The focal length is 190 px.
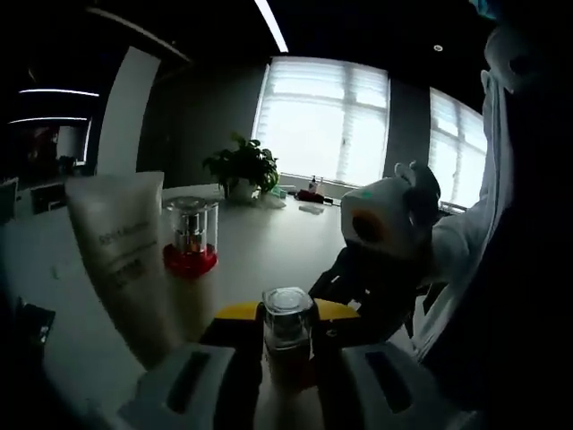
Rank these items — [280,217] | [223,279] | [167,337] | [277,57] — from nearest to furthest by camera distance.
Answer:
[167,337], [223,279], [280,217], [277,57]

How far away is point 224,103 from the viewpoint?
225.5 cm

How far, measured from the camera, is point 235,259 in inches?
14.97

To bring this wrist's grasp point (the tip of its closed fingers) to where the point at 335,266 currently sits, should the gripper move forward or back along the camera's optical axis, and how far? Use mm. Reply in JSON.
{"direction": "forward", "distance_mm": 53}

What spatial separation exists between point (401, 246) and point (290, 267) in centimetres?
29.4

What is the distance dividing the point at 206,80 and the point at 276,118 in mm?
1398

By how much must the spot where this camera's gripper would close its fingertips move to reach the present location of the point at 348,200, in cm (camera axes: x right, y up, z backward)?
(4.8, 6.2, -1.5)

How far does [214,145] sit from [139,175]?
106.45 inches

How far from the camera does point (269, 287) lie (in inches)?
12.04

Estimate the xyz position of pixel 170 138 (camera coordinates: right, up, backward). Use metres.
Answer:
(-1.918, 1.230, -2.409)

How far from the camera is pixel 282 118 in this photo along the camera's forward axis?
232.0 cm

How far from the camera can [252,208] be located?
2.843 feet

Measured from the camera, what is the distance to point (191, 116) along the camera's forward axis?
2344mm

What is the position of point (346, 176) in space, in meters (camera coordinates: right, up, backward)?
(0.721, 0.501, -2.318)

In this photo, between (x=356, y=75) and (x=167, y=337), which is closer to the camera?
(x=167, y=337)

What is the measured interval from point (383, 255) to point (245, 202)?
2.818 feet

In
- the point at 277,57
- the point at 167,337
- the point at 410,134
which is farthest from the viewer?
the point at 277,57

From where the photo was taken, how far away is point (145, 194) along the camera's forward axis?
0.076 m

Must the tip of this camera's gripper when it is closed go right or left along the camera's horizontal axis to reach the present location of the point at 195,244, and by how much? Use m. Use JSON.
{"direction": "left", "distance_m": 0.064}

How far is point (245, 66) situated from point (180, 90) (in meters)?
1.178

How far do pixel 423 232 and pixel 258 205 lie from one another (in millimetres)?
867

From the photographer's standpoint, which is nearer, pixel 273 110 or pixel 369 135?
pixel 369 135

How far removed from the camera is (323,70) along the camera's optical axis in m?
2.055

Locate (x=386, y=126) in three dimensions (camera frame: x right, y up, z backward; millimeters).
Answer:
(1257, 1150, -2036)

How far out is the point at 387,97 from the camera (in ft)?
6.408

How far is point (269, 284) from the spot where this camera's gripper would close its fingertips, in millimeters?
205

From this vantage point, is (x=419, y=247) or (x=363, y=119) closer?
(x=419, y=247)
